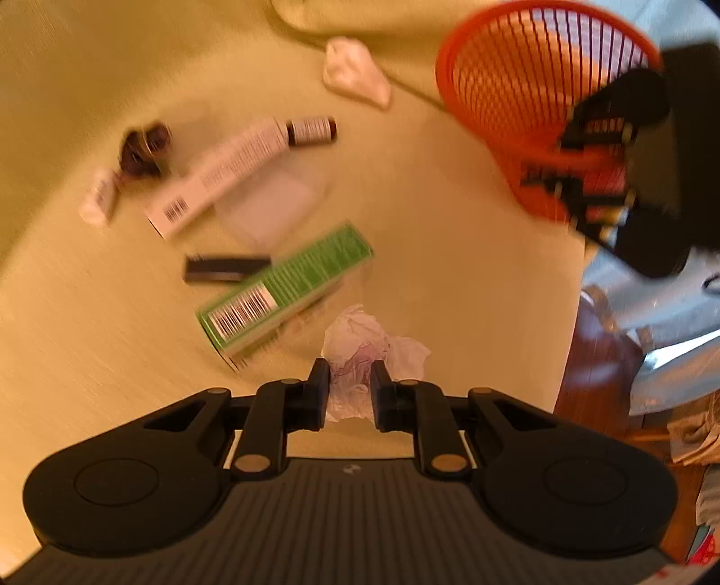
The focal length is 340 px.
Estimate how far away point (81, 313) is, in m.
0.200
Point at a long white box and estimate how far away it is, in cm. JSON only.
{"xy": [221, 179], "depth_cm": 22.9}
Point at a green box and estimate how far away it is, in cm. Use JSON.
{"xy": [288, 288], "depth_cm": 18.5}
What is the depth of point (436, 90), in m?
0.350
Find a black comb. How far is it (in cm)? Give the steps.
Position in the image: (224, 268)
Opposite edges: (227, 254), (227, 283)
Size in the image = 283 - 254 = 29 px
Real size ≈ 2.1 cm
Depth = focal length · real size / size in the image = 340 · 2.1 / 29 = 24.6 cm
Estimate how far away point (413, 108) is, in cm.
34.5
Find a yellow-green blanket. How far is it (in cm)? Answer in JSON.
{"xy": [450, 279], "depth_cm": 27.5}
